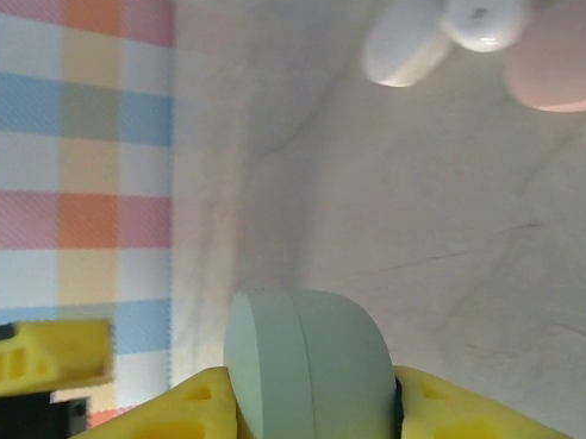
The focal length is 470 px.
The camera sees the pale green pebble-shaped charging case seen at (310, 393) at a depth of 73 mm.
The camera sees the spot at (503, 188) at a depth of 226 mm.
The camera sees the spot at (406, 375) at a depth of 85 mm.
